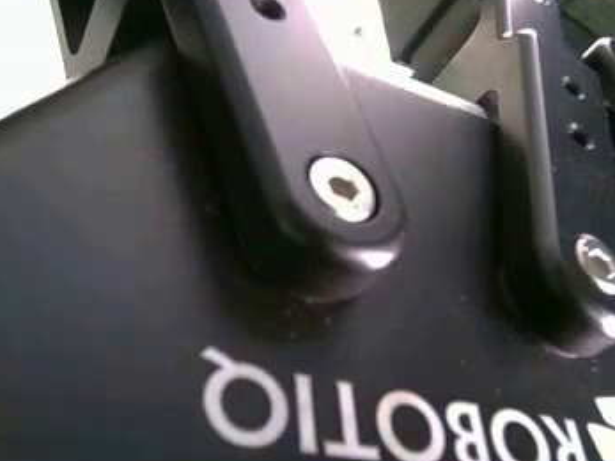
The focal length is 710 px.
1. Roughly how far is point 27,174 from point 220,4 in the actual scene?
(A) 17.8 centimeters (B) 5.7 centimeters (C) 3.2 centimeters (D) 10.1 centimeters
C
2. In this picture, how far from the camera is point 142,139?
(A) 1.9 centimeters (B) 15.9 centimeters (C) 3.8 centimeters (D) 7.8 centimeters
D
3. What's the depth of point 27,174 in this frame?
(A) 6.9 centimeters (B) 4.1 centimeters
A
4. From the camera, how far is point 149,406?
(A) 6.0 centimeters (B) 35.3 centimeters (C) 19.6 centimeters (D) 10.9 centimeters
A
